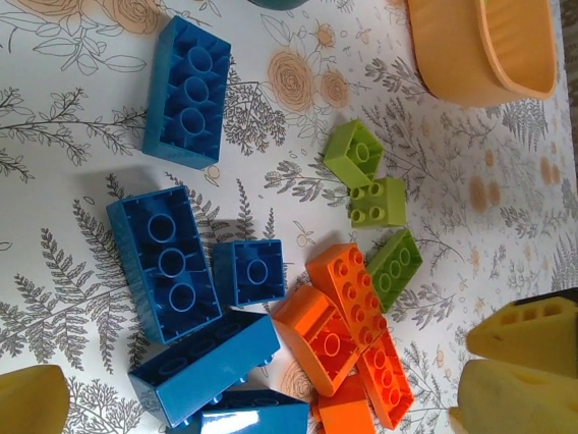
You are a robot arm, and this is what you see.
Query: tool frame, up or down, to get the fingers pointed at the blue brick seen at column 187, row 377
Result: down
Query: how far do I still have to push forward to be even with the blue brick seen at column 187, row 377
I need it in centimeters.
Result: 5.2cm
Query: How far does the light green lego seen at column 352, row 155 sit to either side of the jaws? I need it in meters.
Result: 0.061m to the right
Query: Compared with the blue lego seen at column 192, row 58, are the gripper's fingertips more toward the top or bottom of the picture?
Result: bottom
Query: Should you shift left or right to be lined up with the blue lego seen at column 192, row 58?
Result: left
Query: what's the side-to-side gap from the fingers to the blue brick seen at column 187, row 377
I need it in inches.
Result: 1.2in to the left
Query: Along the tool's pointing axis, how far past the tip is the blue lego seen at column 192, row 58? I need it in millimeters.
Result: 143mm
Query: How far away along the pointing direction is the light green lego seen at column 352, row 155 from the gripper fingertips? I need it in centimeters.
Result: 18.8cm
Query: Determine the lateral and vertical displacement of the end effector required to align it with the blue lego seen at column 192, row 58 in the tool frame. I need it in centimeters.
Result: 3.3cm to the left and 6.5cm up
